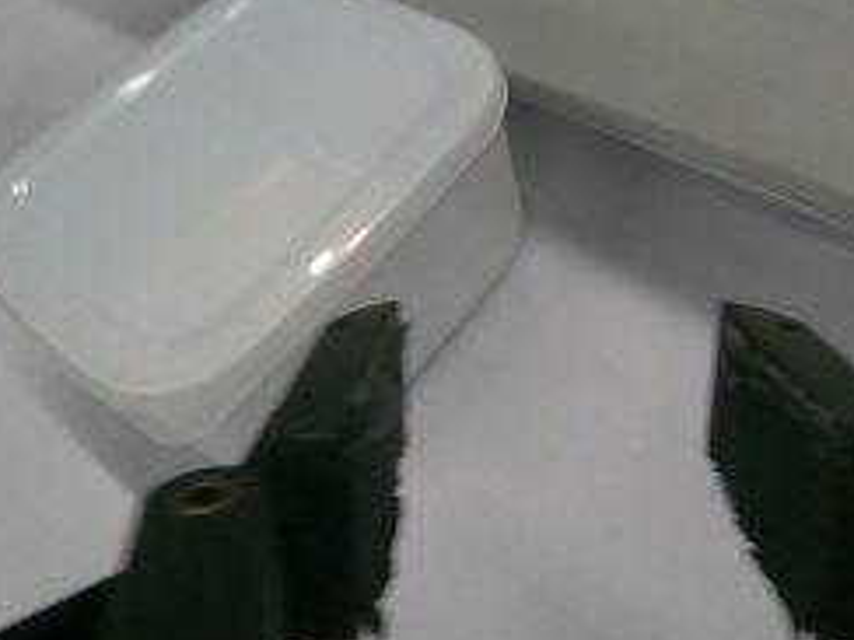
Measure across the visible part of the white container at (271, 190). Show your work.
Physical span ≈ 12.1 cm
Opposite edges: (78, 377), (480, 44)
Apparent span = √((480 - 78)² + (377 - 44)²) = 522 px
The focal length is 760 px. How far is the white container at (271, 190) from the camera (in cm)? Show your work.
Distance = focal length × physical span / apparent span = 760 × 12.1 / 522 = 17.6 cm
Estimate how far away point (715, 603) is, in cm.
17.2
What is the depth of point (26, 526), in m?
0.217
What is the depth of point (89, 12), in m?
0.358
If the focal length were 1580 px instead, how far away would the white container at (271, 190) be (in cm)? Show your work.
Distance = focal length × physical span / apparent span = 1580 × 12.1 / 522 = 36.6 cm
